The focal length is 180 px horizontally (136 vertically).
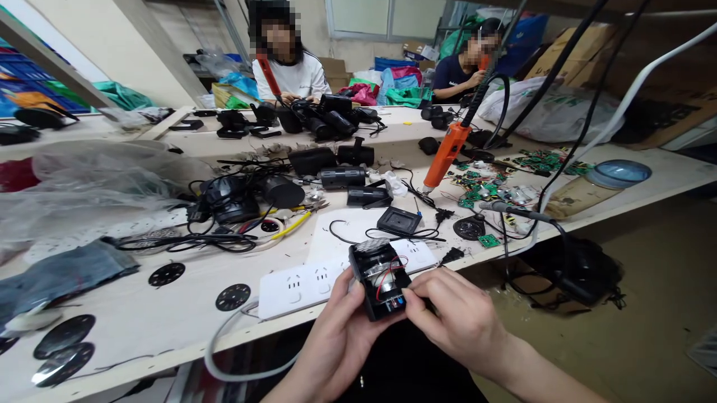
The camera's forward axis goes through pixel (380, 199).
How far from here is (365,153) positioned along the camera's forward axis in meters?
0.55

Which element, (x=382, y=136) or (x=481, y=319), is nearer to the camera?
(x=481, y=319)

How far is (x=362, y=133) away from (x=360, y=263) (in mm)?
739

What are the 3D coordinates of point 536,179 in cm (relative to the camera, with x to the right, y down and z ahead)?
(51.2, -8.8, 58.5)

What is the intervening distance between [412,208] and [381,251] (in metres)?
0.21

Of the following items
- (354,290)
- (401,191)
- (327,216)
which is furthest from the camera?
(401,191)

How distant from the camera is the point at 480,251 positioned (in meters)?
0.36

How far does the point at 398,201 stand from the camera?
0.46m

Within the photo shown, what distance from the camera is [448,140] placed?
0.28 metres

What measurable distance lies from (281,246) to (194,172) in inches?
14.16

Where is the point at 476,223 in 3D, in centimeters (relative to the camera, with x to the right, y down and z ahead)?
(22.2, 7.5, 41.6)

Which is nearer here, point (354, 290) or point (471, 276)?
point (354, 290)

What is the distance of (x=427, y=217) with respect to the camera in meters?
0.42

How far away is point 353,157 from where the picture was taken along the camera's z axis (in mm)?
526

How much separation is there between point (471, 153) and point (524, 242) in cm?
46.2

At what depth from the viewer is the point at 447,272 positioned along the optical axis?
0.620ft

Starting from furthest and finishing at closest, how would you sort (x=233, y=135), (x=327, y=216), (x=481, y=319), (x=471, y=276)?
(x=471, y=276), (x=233, y=135), (x=327, y=216), (x=481, y=319)

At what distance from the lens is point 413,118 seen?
97.5 cm

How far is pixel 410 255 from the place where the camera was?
12.73 inches

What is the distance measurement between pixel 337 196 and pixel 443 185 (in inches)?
12.25

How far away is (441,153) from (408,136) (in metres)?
0.56

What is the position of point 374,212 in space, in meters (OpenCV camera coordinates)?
(-0.017, 0.041, 0.430)

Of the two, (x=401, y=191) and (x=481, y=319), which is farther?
(x=401, y=191)
